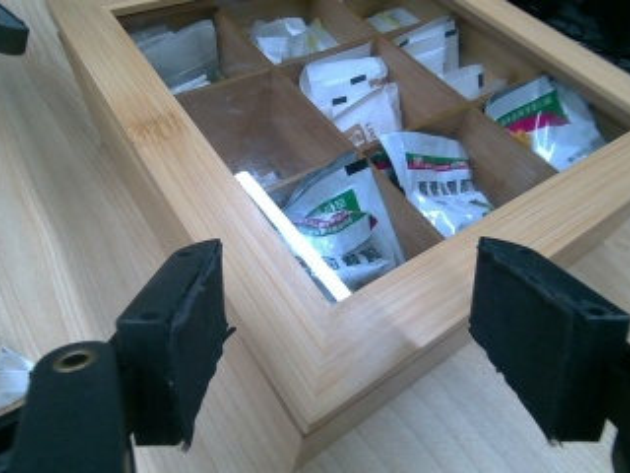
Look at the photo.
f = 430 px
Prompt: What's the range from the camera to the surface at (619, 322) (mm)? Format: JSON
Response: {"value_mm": 64}

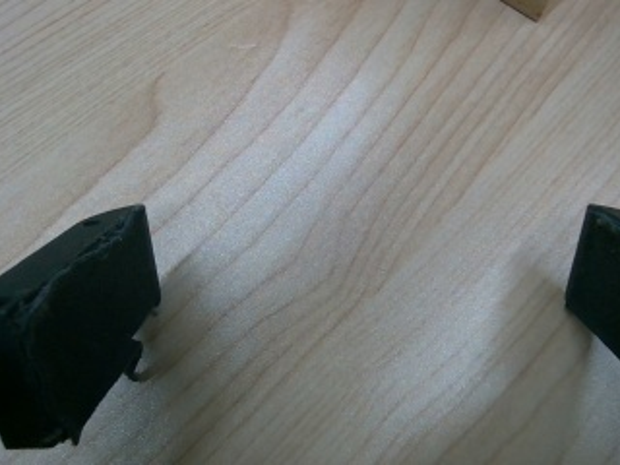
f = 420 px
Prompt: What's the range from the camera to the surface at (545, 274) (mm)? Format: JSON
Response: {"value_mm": 94}

